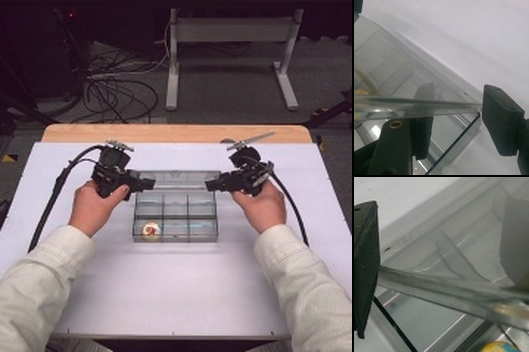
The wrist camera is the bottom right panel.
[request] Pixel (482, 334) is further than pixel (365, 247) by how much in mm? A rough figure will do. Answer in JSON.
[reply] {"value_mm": 99}
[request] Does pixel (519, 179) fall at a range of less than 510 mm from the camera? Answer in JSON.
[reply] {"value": true}
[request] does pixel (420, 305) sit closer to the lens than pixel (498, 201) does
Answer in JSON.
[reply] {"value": true}
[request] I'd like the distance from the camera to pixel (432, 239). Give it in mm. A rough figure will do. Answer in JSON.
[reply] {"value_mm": 202}
